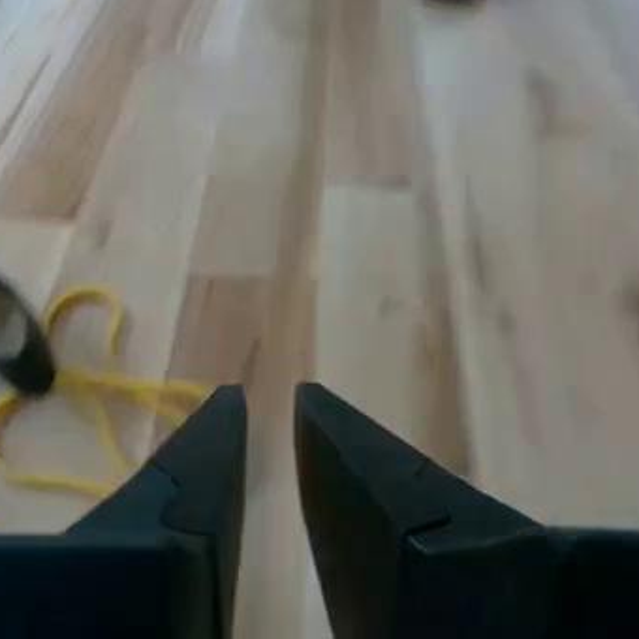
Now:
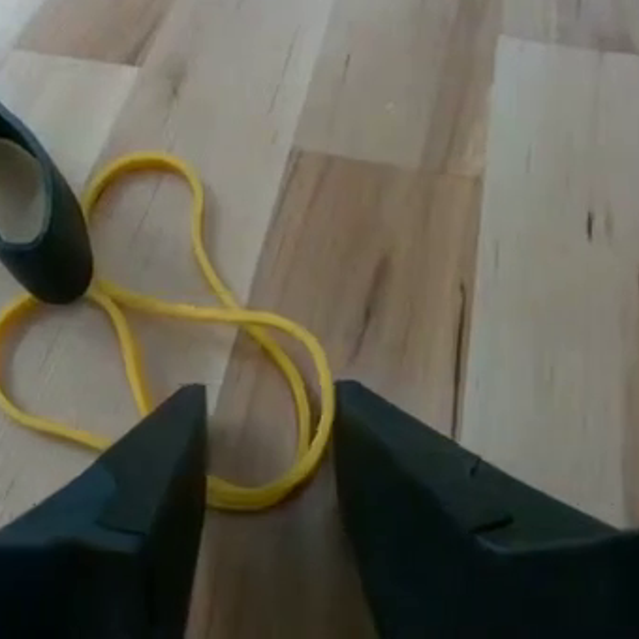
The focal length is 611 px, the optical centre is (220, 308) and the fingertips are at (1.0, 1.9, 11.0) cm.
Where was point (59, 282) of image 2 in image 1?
[36, 377]
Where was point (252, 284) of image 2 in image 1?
[166, 373]
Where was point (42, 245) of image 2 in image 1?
[24, 352]
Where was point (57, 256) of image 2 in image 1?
[37, 358]
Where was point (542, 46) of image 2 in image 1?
[348, 189]
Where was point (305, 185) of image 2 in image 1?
[197, 299]
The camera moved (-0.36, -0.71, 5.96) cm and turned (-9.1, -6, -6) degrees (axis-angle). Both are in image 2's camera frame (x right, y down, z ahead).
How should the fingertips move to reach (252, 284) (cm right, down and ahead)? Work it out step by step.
In image 1: (166, 373)
Lens distortion: small
With the camera's turn undone = (166, 373) rotated by (9.1, 6, 6) degrees = (229, 273)
Disparity in x = 229 - 252 = -23 px
Pixels from centre = 229 - 220 = 9 px
Depth = (focal length · move right - pixels from centre · move ahead) / disparity = (611 · (-0.36) - 9 · 5.96) / (-23) = (-219.96 - 53.64) / (-23) = -273.6 / (-23) = 11.9 cm
Right of the camera = (x - centre x) · depth / focal length = (252 - 220) · 11.9 / 611 = 0.6 cm
Down from the camera = (y - centre y) · depth / focal length = (284 - 308) · 11.9 / 611 = -0.5 cm
Offset = (right, down, depth) - fingertips = (0.6, -0.5, 11.9) - (1.0, 1.9, 11.0) = (-0.4, -2.4, 0.9) cm
Would closing now pinch that exact spot? no
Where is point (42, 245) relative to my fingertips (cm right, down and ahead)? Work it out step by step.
In image 1: (24, 352)
Lens distortion: small
With the camera's turn undone = (24, 352) rotated by (9.1, 6, 6) degrees = (94, 238)
Disparity in x = 94 - 42 = 52 px
Pixels from centre = 94 - 220 = -126 px
Depth = (focal length · move right - pixels from centre · move ahead) / disparity = (611 · (-0.36) - (-126) · 5.96) / 52 = (-219.96 - (-750.96)) / 52 = 531 / 52 = 10.2 cm
Right of the camera = (x - centre x) · depth / focal length = (42 - 220) · 10.2 / 611 = -3.0 cm
Down from the camera = (y - centre y) · depth / focal length = (245 - 308) · 10.2 / 611 = -1.1 cm
Offset = (right, down, depth) - fingertips = (-3.0, -1.1, 10.2) - (1.0, 1.9, 11.0) = (-4.0, -3.0, -0.8) cm
Would closing now pinch that exact spot? no
